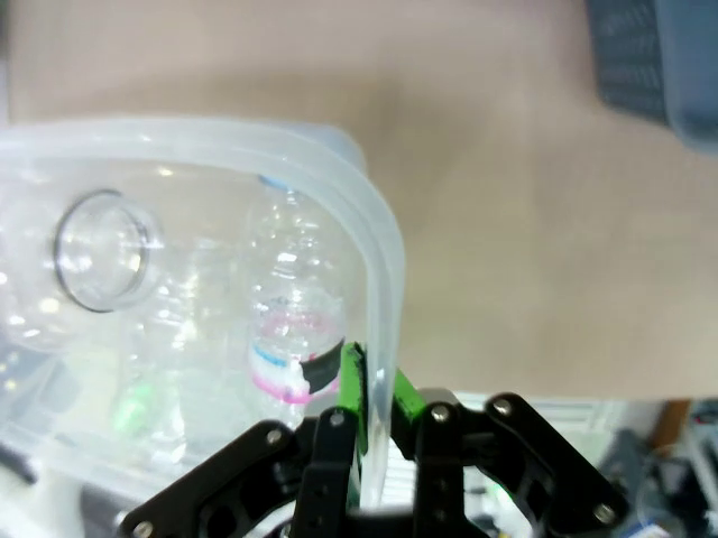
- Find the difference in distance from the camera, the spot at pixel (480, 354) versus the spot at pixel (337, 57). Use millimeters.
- 93 mm.
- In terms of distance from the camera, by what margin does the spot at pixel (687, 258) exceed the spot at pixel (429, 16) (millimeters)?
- 40 mm.
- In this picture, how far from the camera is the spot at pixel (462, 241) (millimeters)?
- 320 mm.
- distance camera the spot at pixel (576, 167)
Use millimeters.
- 277 mm.
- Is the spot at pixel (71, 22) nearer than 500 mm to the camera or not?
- Yes.
